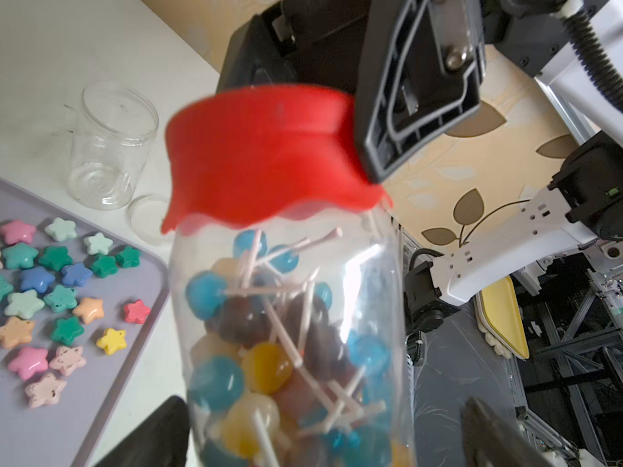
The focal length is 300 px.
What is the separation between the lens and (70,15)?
467mm

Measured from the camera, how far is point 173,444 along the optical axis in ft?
0.281

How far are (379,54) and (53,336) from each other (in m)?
0.329

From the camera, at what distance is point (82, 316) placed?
0.954 ft

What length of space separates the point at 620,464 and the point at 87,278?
119.1 centimetres

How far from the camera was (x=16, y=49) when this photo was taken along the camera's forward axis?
0.391 metres

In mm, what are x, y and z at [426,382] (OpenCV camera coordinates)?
(217, 262, 554)

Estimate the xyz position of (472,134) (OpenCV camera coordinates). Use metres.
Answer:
(0.338, -0.194, 0.623)

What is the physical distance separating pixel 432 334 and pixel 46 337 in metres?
0.625

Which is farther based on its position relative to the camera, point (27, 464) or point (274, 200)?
point (27, 464)

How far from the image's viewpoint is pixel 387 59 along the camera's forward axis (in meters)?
0.087

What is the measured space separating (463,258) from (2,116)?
0.578 m

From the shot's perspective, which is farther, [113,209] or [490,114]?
[490,114]

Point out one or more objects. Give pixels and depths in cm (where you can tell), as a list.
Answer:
- empty clear jar (110, 148)
- red lid (264, 157): 7.8 cm

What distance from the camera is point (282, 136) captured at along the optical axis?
0.078 m

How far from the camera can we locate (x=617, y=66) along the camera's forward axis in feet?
0.687

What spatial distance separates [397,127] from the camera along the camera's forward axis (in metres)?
0.098

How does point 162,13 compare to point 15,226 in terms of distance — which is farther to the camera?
point 162,13
